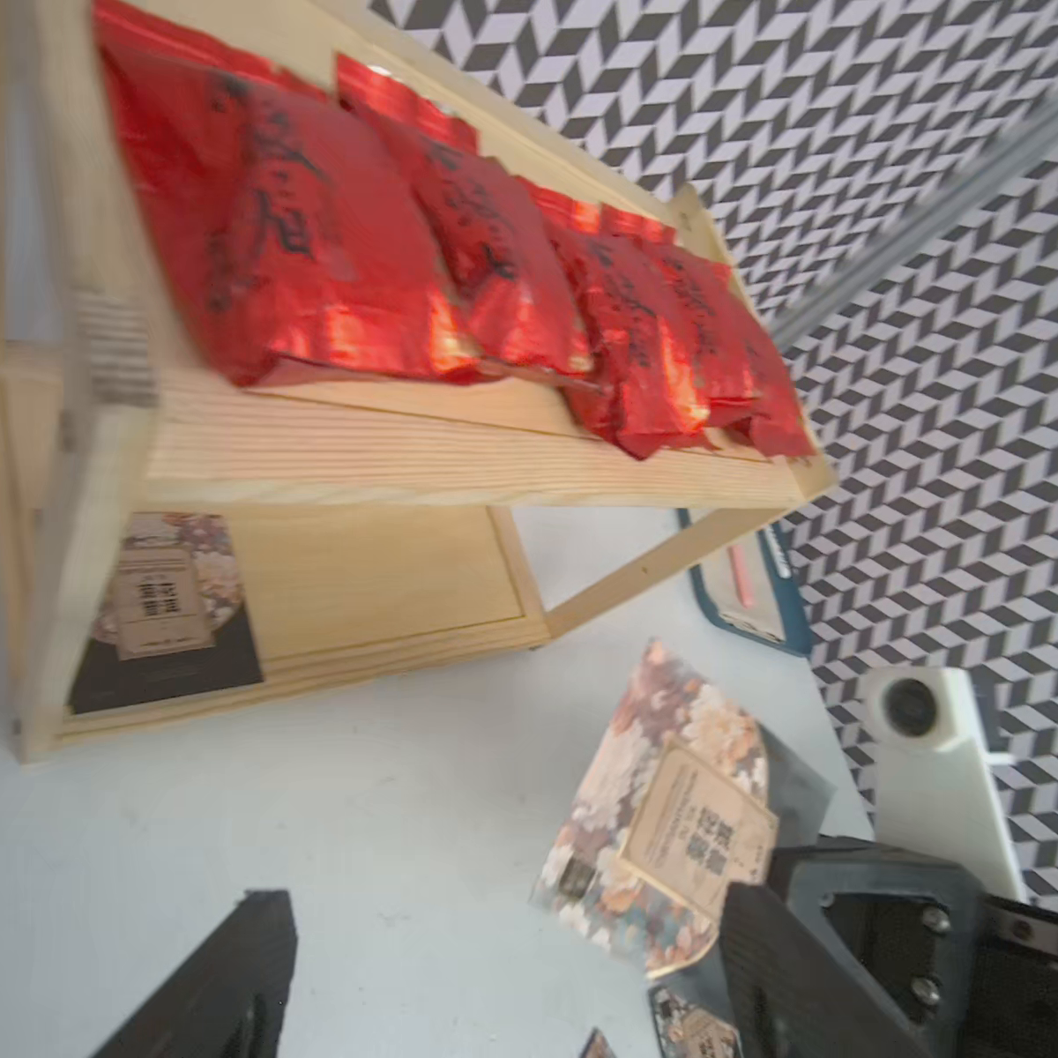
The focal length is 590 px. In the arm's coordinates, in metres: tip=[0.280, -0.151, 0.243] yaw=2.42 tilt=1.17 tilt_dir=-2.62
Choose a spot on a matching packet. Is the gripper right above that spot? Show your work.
Matching packet: at (169, 615)
Going straight down, the gripper lands at: (151, 954)
Offset right in the image: about -0.033 m (measured parallel to the ground, though from here the point appears right of the landing spot)
Offset up in the image: about 0.130 m
Image right, in the arm's axes = (cos(yaw), sin(yaw)) = (cos(2.42), sin(2.42)) = (-0.751, 0.661)
Image up, in the arm's axes = (-sin(yaw), cos(yaw)) = (-0.661, -0.751)
Move = offset right * image right + offset up * image up = -0.033 * (-0.751, 0.661) + 0.130 * (-0.661, -0.751) = (-0.061, -0.119) m
New position = tip + move = (0.280, -0.151) + (-0.061, -0.119) = (0.219, -0.270) m
Length of the move = sqrt((-0.061)^2 + (-0.119)^2) = 0.134 m
Lined up (within 0.02 m)? 0.134 >= 0.02, so no
